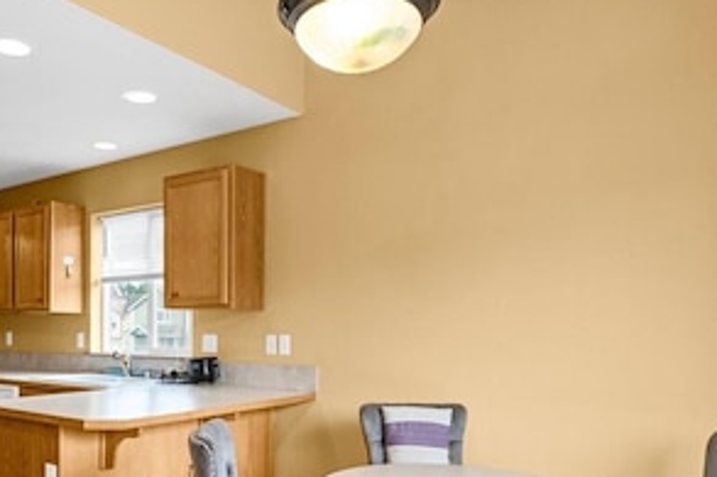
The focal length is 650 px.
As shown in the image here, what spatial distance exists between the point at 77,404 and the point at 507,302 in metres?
1.97

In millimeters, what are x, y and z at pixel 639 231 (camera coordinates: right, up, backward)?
(1081, 0, -2876)

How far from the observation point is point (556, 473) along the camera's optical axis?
289 cm

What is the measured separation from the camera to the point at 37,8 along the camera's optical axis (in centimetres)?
226

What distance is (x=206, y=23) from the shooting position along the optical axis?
291cm

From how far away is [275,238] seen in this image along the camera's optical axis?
371 centimetres

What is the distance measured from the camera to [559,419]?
9.57ft

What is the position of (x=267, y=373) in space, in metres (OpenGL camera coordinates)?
(-0.53, -0.78, -3.64)

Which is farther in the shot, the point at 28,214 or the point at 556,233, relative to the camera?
the point at 28,214

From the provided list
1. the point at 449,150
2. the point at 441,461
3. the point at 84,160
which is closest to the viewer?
the point at 441,461

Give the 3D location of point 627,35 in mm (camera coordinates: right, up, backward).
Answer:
(1037, 784, -3022)

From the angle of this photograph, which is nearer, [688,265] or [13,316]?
[688,265]

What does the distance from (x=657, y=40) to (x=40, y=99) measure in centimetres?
274

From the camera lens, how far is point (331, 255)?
353 centimetres

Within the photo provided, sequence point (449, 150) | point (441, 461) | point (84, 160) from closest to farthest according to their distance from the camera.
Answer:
point (441, 461) < point (449, 150) < point (84, 160)

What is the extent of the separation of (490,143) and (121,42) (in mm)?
1683

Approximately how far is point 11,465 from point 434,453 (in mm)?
1804

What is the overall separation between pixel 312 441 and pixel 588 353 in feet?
4.72

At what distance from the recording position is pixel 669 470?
2.72 metres

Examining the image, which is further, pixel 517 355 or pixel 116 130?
pixel 116 130

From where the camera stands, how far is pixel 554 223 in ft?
9.93

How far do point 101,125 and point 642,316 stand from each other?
2863 millimetres

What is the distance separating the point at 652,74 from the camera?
296cm
